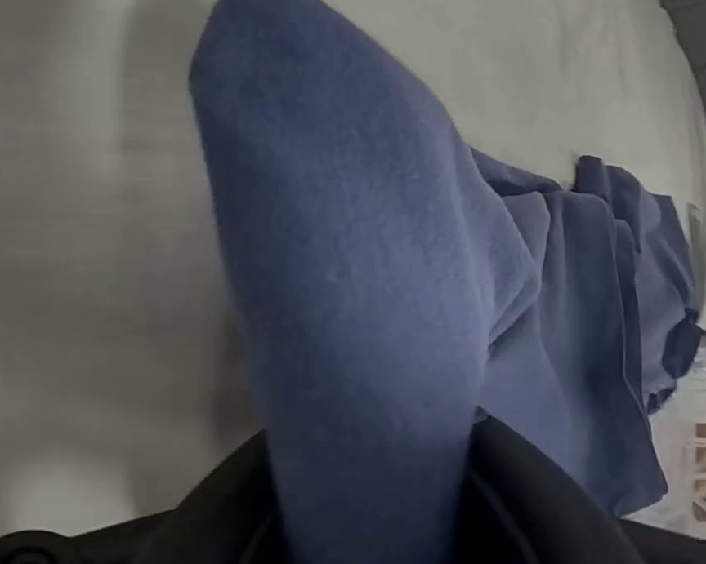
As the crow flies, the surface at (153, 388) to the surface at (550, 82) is 11.0 inches.
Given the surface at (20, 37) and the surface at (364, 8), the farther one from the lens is the surface at (364, 8).
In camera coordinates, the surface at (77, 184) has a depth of 3.4 inches.
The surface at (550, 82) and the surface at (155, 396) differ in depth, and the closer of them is the surface at (155, 396).
